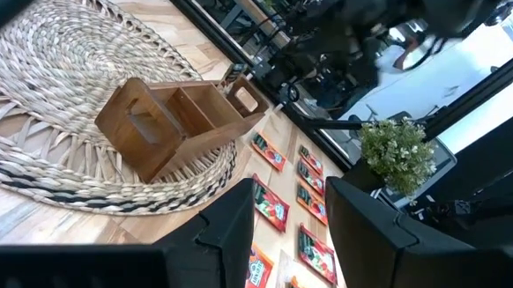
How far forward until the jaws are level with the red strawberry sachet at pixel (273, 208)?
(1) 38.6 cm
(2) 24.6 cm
2
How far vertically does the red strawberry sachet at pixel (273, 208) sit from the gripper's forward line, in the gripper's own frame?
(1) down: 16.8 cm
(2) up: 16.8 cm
1
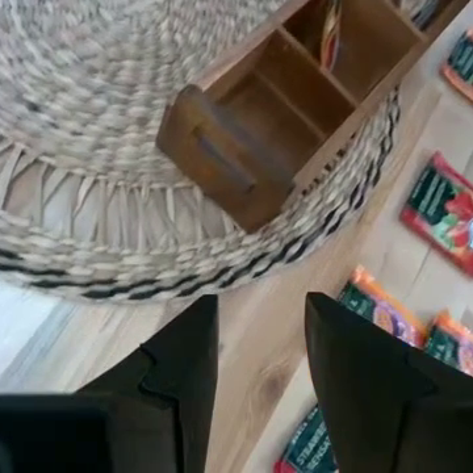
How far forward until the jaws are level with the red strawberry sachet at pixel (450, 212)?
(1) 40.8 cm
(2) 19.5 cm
2
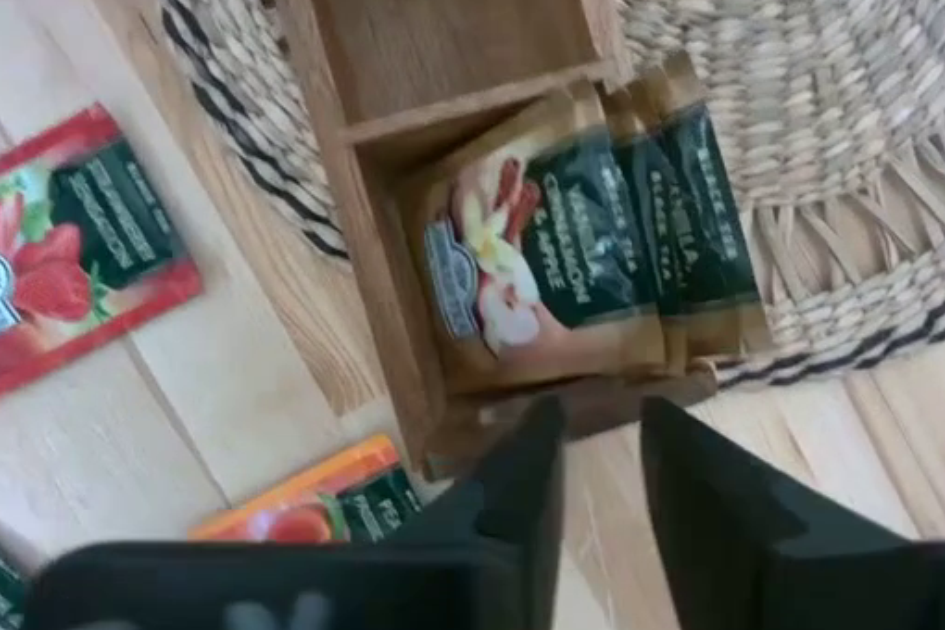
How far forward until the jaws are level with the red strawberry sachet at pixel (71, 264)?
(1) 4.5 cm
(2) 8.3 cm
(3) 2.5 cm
2
